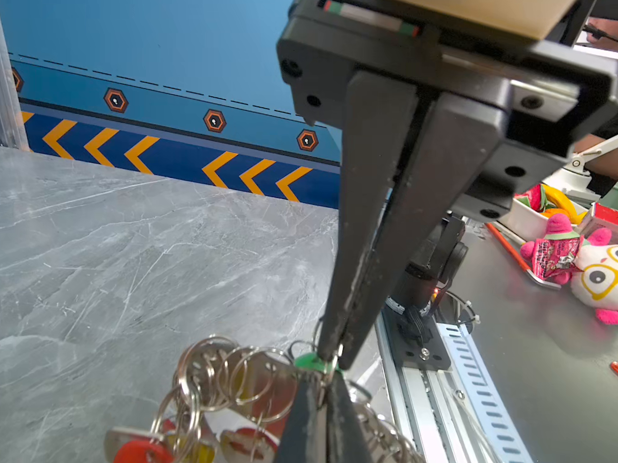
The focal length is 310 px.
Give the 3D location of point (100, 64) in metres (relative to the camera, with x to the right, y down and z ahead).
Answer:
(-0.402, -0.304, 0.591)

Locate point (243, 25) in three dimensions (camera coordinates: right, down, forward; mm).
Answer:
(-120, -359, 552)

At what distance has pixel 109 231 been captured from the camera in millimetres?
458

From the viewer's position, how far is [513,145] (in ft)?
0.325

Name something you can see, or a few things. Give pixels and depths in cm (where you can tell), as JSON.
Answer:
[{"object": "keyring", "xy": [227, 371]}, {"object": "green tag", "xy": [310, 360], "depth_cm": 9.6}, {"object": "plush toy", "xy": [615, 276], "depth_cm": 48.1}]

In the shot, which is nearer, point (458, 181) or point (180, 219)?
point (458, 181)

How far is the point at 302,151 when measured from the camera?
0.664 m

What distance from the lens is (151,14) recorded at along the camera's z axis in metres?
0.548

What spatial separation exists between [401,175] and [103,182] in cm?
62.3

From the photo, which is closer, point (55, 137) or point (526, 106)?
point (526, 106)

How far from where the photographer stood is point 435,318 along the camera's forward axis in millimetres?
431

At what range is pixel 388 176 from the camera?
0.279 ft

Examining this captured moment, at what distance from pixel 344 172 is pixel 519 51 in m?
0.061

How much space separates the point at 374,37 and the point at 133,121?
692mm

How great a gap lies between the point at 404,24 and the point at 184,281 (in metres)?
0.385

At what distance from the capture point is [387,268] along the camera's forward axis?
0.088 meters

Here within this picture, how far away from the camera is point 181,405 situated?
107 mm

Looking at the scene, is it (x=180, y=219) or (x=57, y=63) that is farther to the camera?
(x=57, y=63)
